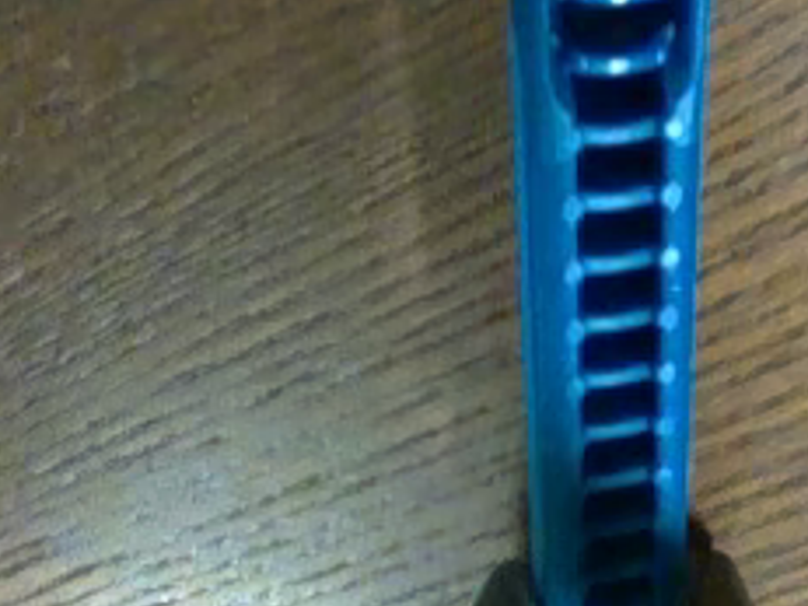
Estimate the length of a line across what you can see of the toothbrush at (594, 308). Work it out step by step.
Physical size ≈ 1.1 cm
Endpoints: (522, 308), (694, 308)
Size in the image = 694 − 522 = 172 px
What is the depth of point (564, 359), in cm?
7.6
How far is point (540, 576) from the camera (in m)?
0.09
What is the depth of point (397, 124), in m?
0.08
